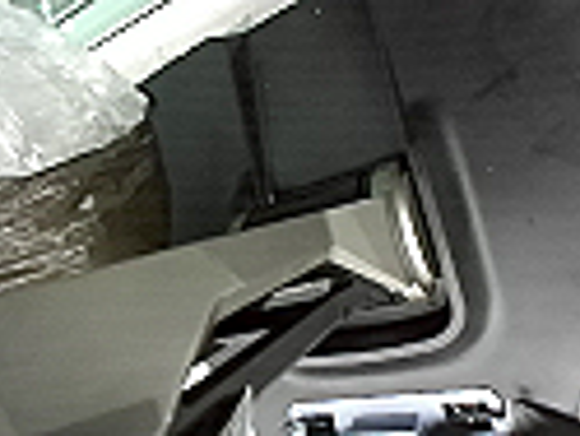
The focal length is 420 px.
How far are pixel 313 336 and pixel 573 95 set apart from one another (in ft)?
1.152

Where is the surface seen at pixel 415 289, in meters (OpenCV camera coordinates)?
(0.117, 0.068, 0.385)

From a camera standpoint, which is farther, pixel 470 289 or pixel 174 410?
pixel 470 289

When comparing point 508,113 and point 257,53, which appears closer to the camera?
point 508,113

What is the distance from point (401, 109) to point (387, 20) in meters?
0.100

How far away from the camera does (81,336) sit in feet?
0.434

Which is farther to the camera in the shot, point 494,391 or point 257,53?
point 257,53

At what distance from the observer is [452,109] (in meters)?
0.432

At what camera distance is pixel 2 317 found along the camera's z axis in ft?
0.420

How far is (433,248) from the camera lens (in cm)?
42.5

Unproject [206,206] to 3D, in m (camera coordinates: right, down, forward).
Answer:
(-0.111, -0.016, 0.576)

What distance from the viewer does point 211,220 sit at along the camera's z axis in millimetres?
567

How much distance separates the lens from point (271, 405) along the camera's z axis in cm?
53.2

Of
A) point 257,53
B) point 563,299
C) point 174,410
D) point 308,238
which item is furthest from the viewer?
point 257,53

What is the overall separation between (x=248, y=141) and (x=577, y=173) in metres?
0.377

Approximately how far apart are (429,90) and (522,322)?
0.260m

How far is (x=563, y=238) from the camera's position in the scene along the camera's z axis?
1.297ft

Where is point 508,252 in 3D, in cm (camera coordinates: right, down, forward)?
(22.3, 3.6, 41.3)

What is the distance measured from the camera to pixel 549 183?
40.0 cm

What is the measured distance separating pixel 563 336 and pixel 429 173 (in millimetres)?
209

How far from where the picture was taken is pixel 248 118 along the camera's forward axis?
55.5 cm

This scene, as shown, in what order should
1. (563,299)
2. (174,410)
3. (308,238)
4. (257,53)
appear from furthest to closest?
(257,53), (563,299), (308,238), (174,410)
